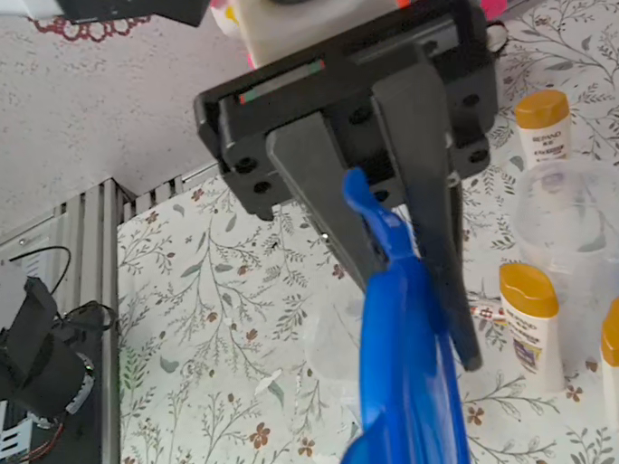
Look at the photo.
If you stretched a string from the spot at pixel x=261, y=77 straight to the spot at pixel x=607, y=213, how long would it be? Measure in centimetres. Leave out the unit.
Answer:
28.6
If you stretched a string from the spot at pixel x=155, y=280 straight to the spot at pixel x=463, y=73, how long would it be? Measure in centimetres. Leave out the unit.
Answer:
58.1
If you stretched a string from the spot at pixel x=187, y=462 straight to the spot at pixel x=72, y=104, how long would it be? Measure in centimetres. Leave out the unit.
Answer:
46.7
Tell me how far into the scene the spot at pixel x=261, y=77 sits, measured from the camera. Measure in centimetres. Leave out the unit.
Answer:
20.2
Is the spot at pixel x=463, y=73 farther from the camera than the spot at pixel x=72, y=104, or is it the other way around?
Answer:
spot at pixel x=72, y=104
